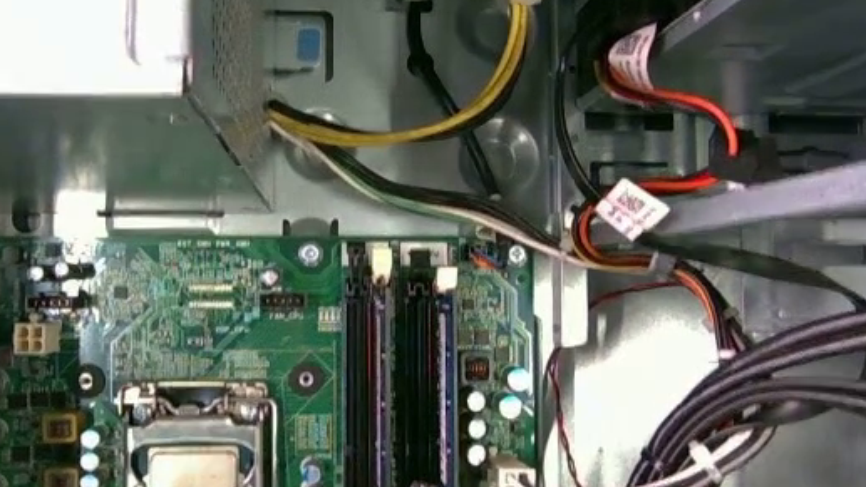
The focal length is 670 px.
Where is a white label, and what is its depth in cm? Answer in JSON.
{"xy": [630, 208], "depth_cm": 16.2}
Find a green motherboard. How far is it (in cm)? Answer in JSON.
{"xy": [101, 427], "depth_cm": 22.4}
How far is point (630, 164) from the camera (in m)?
0.24
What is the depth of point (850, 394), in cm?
15.9
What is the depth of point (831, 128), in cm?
24.7
